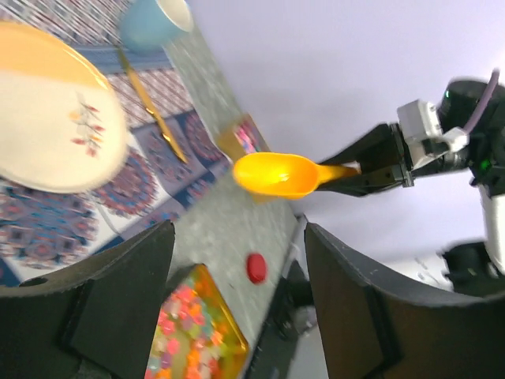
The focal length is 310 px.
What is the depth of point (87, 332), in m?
0.074
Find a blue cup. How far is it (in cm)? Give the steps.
Location: (155, 20)
Edge pixels: (119, 25), (192, 25)
Span in the image = 192 - 119 = 73 px
Real span: about 11.8 cm
Distance from the camera = focal length * real span / span in the image = 310 * 11.8 / 73 = 50.1 cm
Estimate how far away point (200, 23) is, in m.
0.761
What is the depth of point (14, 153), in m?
0.321
